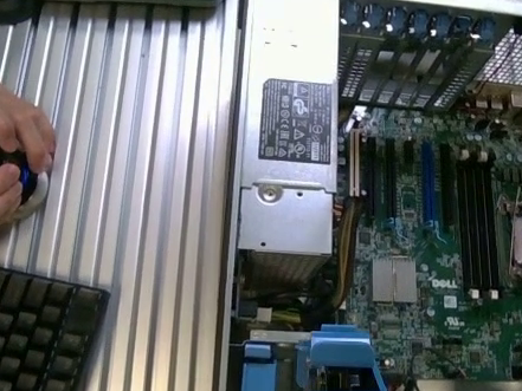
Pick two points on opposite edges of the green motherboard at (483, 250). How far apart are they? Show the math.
Actual size ≈ 27.8 cm
Edges: (479, 380), (489, 120)
Apparent size = √((489 - 479)² + (380 - 120)²) = 260 px
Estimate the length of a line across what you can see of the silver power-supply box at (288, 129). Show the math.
Actual size ≈ 6.8 cm
Edges: (239, 129), (336, 130)
Apparent size = √((336 - 239)² + (130 - 129)²) = 97 px
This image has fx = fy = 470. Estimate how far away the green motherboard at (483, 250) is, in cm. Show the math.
Depth = focal length × actual size / apparent size = 470 × 27.8 / 260 = 50.3 cm
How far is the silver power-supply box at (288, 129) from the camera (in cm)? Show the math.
Depth = focal length × actual size / apparent size = 470 × 6.8 / 97 = 32.9 cm
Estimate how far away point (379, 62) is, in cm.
43.7
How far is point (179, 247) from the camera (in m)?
0.466
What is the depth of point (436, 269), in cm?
46.8
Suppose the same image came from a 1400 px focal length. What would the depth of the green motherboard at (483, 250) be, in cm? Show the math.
Depth = focal length × actual size / apparent size = 1400 × 27.8 / 260 = 149.7 cm
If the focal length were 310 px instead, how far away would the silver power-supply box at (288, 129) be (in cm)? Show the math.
Depth = focal length × actual size / apparent size = 310 × 6.8 / 97 = 21.7 cm
